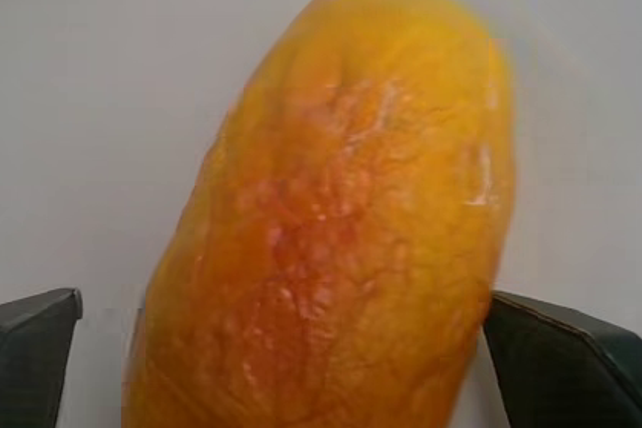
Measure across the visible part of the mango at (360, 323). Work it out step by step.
Actual size ≈ 4.2 cm
Edges: (163, 255), (467, 361)
Size in pixels = √((467 − 163)² + (361 − 255)²) = 322 px
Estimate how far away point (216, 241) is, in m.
0.078
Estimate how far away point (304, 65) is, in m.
0.082
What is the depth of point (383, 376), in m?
0.070
